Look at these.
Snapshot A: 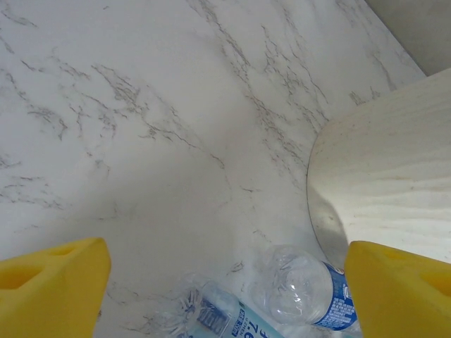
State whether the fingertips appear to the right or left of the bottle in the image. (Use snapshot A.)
left
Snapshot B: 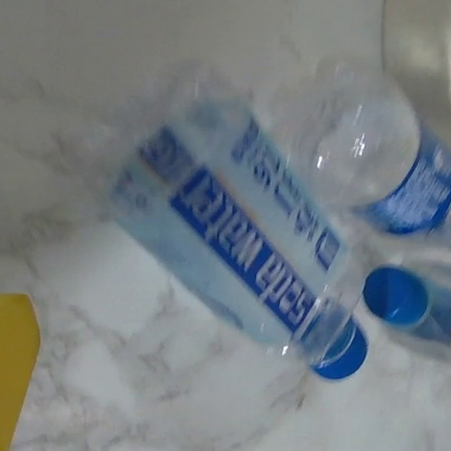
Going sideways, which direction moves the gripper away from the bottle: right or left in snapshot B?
left
